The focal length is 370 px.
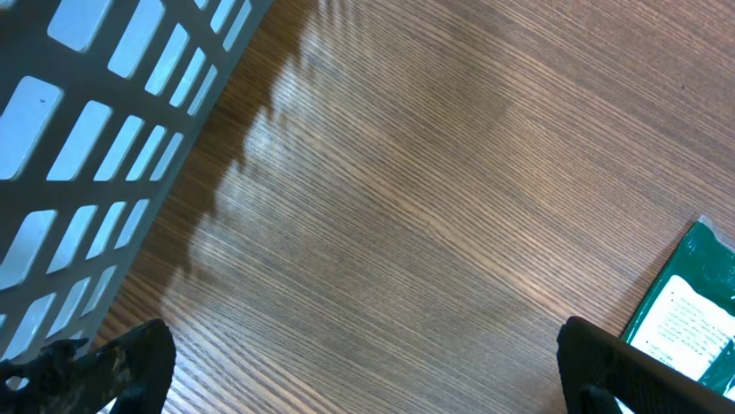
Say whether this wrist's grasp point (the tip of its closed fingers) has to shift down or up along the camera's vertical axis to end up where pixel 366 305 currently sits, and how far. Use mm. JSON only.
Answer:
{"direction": "down", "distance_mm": 29}

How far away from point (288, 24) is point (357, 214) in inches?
5.12

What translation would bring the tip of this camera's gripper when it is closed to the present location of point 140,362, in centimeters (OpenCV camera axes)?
(-4.8, 0.0, -1.6)

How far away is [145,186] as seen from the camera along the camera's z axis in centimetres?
20.4

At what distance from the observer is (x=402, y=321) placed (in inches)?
9.48

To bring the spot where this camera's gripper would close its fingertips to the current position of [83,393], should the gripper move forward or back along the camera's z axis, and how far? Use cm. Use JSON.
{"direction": "back", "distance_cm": 3.0}

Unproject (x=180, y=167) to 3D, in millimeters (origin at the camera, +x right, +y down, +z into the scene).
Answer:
(-120, -26, 237)

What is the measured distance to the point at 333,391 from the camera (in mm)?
240

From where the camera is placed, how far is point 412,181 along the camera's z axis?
241mm

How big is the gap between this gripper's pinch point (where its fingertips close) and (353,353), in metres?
0.157

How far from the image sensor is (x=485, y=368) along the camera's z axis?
0.242 meters

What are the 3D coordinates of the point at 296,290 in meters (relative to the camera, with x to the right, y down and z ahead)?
(-0.046, 0.053, 0.240)

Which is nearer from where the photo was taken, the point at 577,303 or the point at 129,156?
the point at 129,156

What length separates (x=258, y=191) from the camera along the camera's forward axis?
239 mm

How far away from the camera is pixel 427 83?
9.48 inches

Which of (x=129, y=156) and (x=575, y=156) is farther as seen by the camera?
(x=575, y=156)

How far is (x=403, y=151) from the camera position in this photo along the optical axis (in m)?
0.241

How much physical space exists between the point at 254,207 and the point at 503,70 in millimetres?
184

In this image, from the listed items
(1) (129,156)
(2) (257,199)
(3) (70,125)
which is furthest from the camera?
(2) (257,199)

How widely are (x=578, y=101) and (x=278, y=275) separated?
22.5cm

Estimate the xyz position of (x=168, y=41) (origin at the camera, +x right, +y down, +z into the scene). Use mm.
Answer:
(-87, -72, 160)

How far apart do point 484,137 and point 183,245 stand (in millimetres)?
206

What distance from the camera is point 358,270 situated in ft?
0.788

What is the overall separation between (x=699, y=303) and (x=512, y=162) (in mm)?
149

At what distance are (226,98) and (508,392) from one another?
26.4 cm

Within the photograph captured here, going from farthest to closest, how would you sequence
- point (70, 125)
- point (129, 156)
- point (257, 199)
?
point (257, 199), point (129, 156), point (70, 125)
